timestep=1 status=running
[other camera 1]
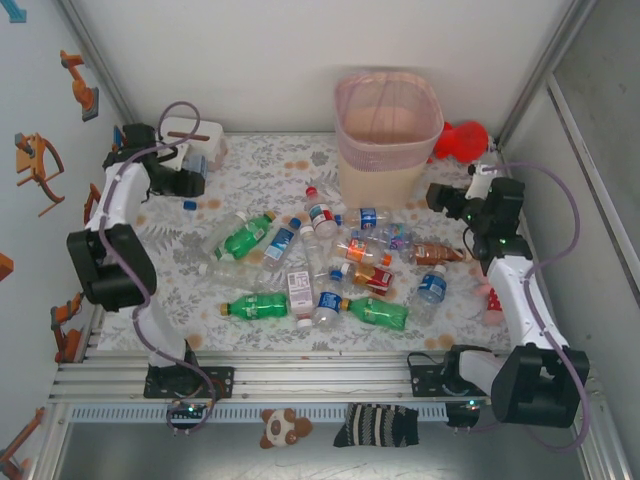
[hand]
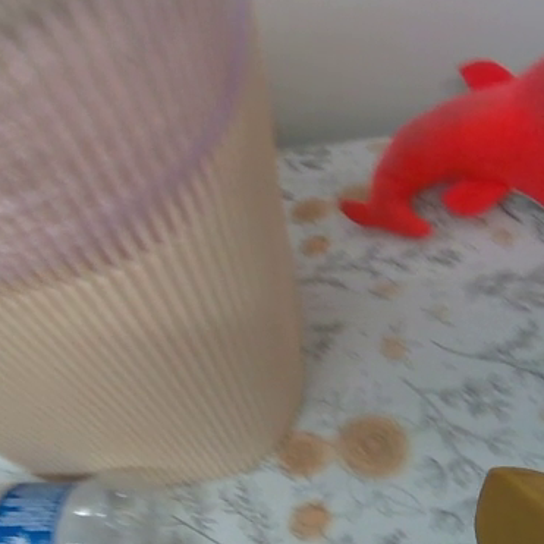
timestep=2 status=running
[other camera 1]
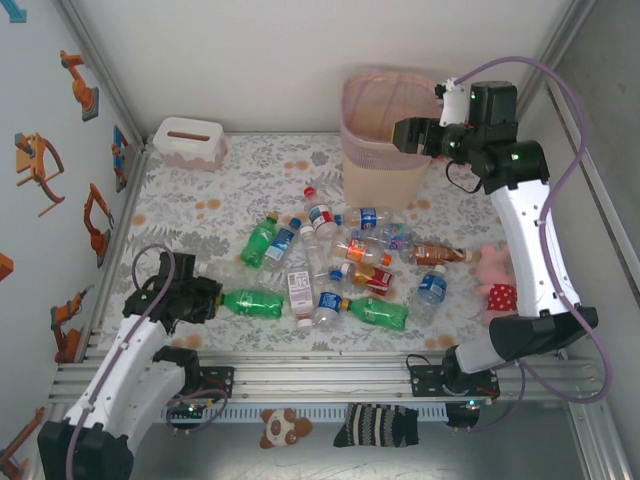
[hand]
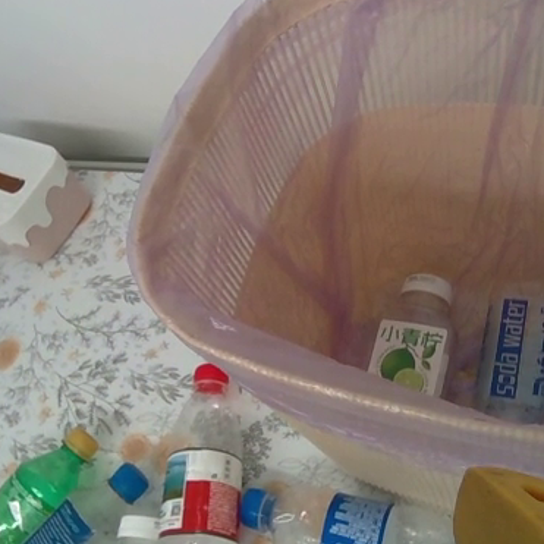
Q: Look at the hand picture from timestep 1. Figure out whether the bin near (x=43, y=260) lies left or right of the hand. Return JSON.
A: {"result": "left"}
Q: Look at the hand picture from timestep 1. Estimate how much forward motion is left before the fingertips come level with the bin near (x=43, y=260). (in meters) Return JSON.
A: {"result_m": 0.082}
